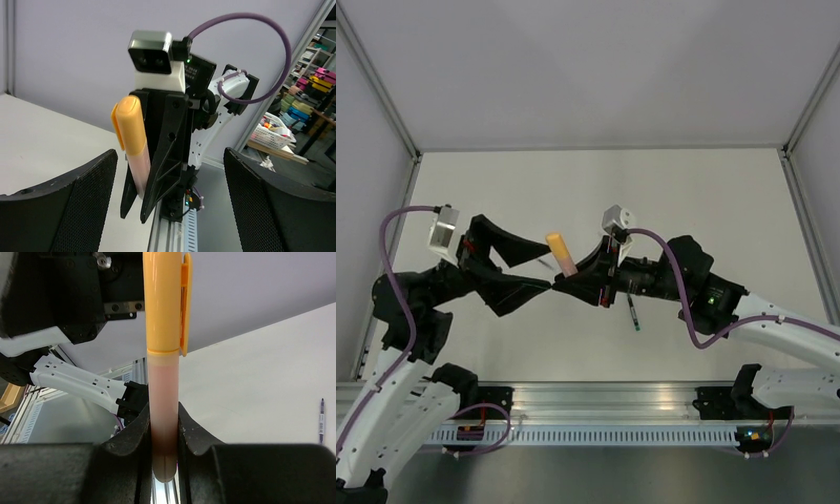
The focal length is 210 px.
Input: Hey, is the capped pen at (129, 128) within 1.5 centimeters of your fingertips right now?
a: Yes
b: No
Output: b
